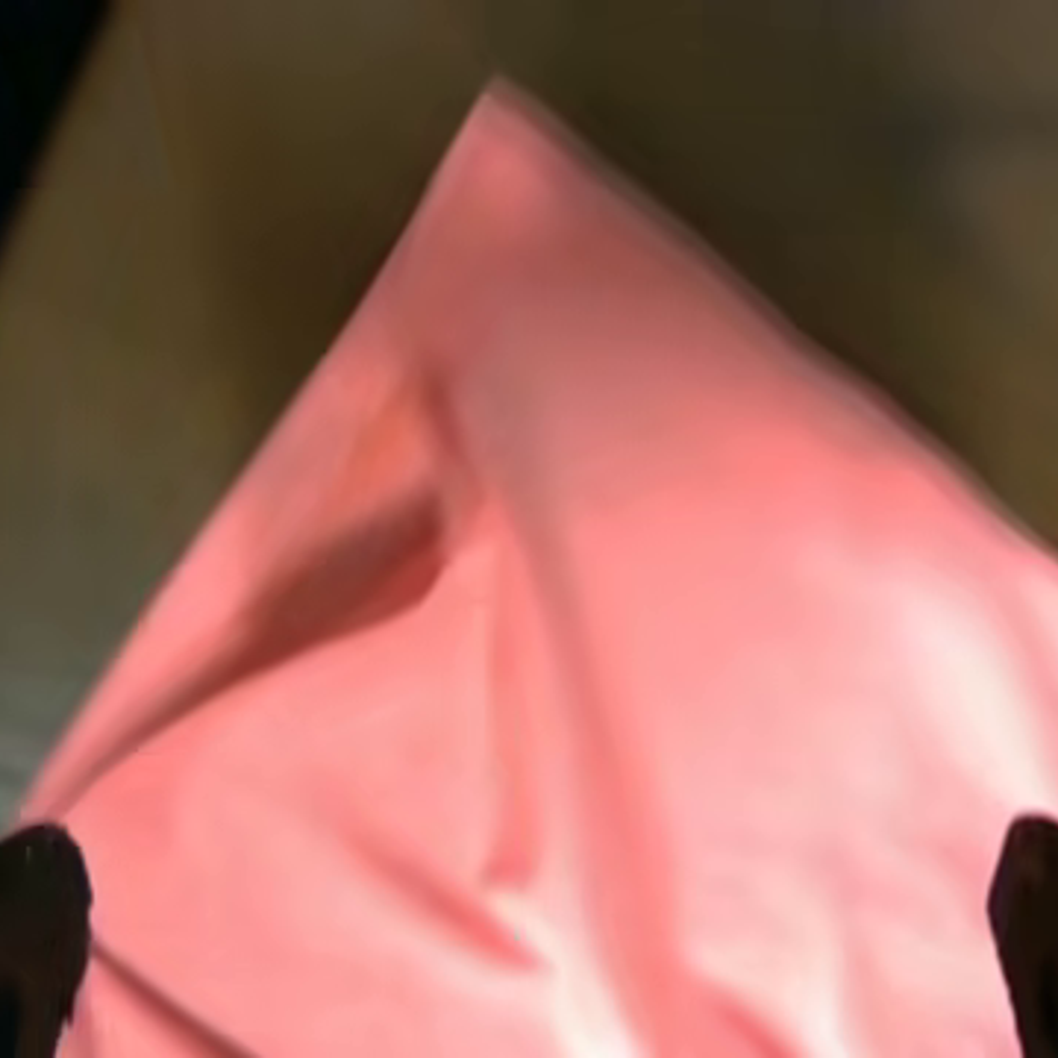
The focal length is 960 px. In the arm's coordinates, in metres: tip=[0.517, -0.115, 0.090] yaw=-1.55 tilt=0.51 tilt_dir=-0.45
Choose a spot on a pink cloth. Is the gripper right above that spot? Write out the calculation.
Pink cloth: pixel (603, 692)
Spot straight below the gripper: (399, 698)
Gap right in the image ≈ 0.042 m
Gap up in the image ≈ 0.000 m
Image right, in the arm's axes = (cos(yaw), sin(yaw)) = (cos(-1.55), sin(-1.55)) = (0.021, -1.000)
Image up, in the arm's axes = (-sin(yaw), cos(yaw)) = (1.000, 0.021)
Move = gap right × image right + gap up × image up = 0.042 × (0.021, -1.000) + 0.000 × (1.000, 0.021) = (0.001, -0.042) m
Goal = tip + move = (0.517, -0.115) + (0.001, -0.042) = (0.518, -0.157) m
Distance to move = √(0.001² + (-0.042)²) = 0.042 m
Lined up (within 0.02 m)? 0.042 ≥ 0.02, so no
